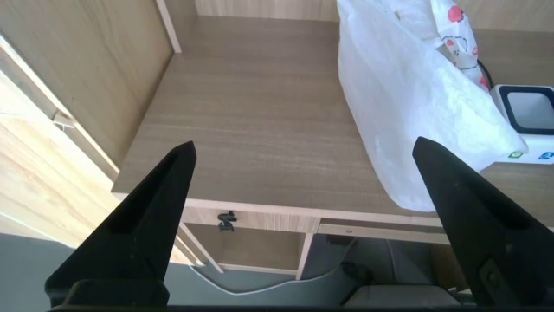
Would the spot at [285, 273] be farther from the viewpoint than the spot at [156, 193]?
Yes.
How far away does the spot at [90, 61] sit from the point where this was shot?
39.0 cm.
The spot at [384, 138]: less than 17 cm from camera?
No.
